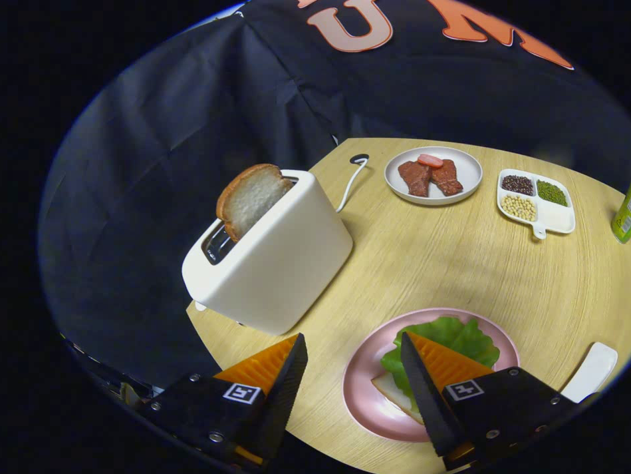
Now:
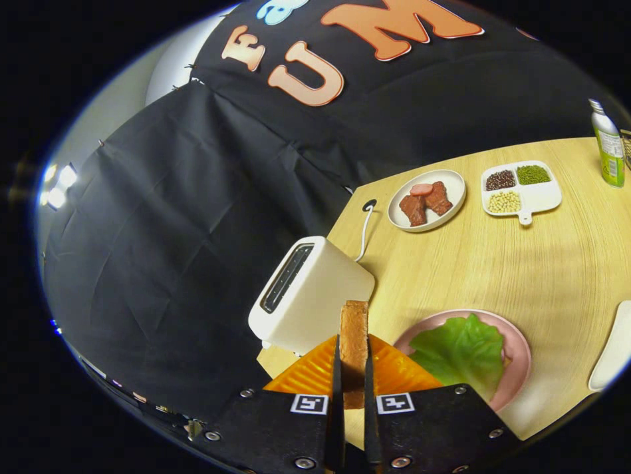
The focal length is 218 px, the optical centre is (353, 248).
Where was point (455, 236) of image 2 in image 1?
[458, 222]
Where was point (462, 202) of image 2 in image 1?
[474, 190]
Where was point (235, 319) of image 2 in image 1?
[170, 253]
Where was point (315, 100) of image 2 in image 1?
[346, 46]
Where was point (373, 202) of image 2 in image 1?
[365, 157]
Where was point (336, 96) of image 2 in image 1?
[371, 48]
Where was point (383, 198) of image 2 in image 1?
[378, 156]
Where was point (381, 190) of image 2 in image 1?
[377, 148]
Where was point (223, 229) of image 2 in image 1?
[185, 150]
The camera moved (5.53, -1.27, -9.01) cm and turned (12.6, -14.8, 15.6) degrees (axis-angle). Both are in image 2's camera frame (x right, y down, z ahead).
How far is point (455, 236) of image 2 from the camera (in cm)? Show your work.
In image 1: (458, 222)
Lens distortion: too large to triangulate
Estimated depth ≈ 38.3 cm
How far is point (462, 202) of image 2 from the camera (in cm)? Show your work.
In image 1: (474, 190)
Lens distortion: too large to triangulate
Estimated depth ≈ 40.3 cm
